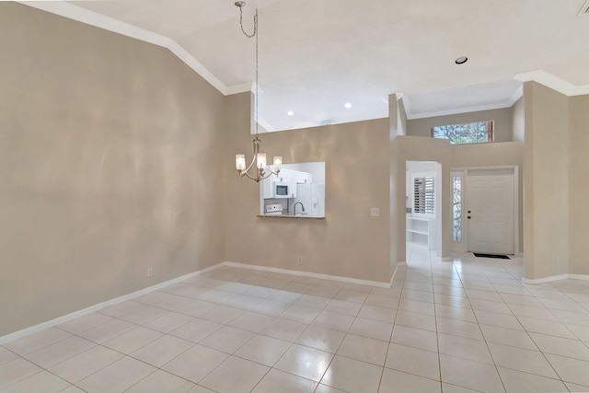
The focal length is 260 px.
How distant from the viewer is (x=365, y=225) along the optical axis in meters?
4.34

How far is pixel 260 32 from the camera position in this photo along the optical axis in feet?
12.7

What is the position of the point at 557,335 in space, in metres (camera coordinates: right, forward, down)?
(2.80, 2.78, 1.48)

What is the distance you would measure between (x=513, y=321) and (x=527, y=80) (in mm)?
3891

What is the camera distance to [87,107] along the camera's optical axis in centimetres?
330

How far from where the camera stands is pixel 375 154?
4262 mm

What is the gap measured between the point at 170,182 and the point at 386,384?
4024 millimetres

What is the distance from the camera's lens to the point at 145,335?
111 inches

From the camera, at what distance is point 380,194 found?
423 cm

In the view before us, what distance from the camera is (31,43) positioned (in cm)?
284

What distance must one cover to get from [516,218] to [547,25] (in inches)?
181

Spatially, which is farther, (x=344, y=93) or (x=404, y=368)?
(x=344, y=93)

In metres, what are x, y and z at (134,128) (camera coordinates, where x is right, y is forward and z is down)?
(-2.35, 3.84, -1.00)

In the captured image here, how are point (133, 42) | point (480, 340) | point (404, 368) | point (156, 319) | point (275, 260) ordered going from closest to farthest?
point (404, 368), point (480, 340), point (156, 319), point (133, 42), point (275, 260)

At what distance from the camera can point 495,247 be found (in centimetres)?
657

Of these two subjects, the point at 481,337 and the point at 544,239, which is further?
the point at 544,239

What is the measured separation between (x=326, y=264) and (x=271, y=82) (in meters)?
3.60

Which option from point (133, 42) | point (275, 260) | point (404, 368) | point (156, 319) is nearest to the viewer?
point (404, 368)

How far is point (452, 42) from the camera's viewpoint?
12.1 feet

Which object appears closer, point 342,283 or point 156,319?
point 156,319

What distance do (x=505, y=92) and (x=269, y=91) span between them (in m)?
5.71

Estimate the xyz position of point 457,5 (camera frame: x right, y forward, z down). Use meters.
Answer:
(1.96, 3.13, -2.30)

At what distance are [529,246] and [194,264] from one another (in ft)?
19.1
